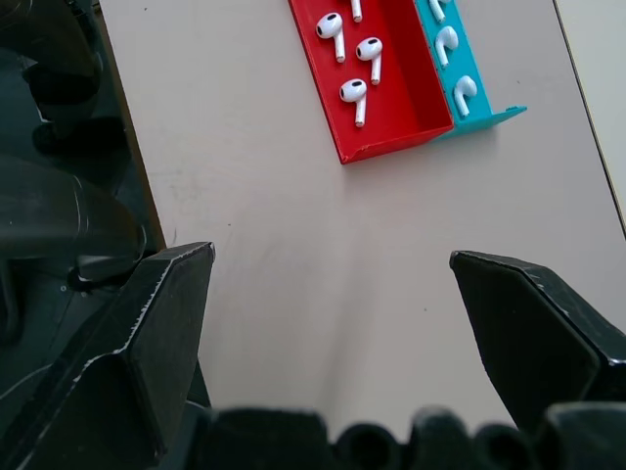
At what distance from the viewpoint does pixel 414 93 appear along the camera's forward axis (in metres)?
0.276

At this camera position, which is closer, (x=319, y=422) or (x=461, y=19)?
(x=319, y=422)

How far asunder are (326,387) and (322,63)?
0.209 meters

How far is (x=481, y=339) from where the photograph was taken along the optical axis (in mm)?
93

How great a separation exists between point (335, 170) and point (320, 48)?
0.279 ft

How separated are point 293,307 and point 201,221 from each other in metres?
0.074

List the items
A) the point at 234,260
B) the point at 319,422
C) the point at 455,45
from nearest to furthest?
the point at 319,422 → the point at 234,260 → the point at 455,45

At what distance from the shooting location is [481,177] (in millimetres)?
296

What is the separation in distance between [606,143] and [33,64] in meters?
0.710

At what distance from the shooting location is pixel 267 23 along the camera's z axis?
0.828ft

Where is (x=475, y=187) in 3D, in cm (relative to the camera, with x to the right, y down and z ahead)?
(12.6, -3.2, 29.2)

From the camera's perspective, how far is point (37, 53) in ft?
1.594

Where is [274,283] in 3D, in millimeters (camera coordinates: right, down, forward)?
(-20, 31, 229)

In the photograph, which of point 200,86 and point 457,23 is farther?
point 457,23

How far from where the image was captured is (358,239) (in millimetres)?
252

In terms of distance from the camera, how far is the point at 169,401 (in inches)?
2.75

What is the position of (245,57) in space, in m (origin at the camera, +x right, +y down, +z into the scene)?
(-0.040, -0.109, 0.244)

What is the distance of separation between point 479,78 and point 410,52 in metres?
0.073

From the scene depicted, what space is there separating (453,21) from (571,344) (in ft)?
1.022

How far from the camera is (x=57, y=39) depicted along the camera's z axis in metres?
0.485

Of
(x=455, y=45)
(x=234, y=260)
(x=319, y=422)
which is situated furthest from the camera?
(x=455, y=45)

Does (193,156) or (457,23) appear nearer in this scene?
(193,156)

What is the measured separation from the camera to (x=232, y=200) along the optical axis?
22.8 centimetres
